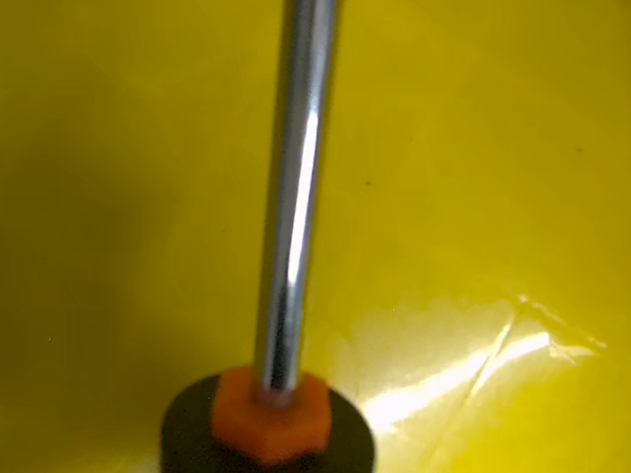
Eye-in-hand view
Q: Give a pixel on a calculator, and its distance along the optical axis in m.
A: can't see any calculator
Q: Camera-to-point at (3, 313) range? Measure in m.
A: 0.112 m
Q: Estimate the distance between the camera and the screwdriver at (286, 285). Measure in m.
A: 0.059 m
